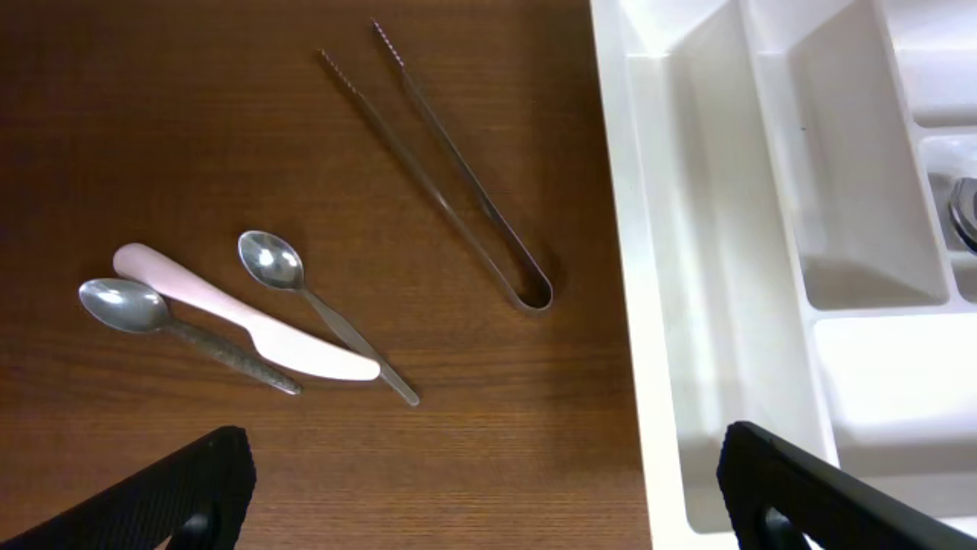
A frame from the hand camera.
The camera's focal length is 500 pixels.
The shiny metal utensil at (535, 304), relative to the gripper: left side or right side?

Right

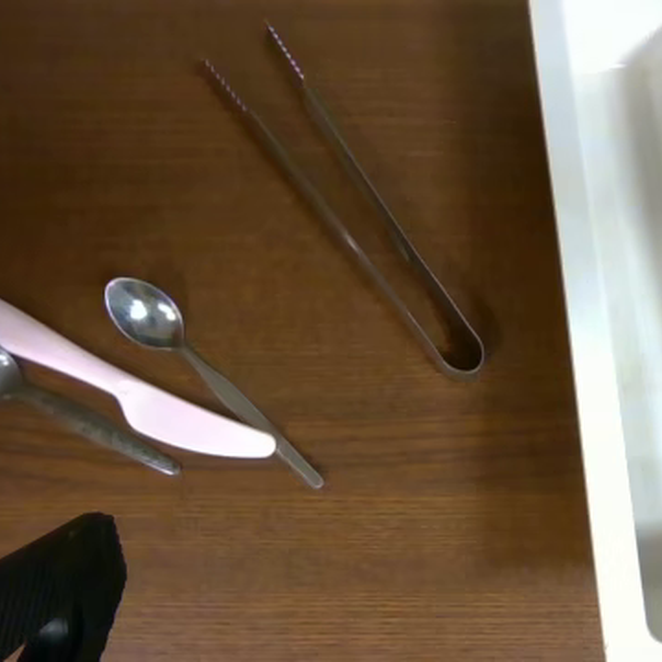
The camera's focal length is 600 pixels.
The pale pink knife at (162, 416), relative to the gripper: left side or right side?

Left

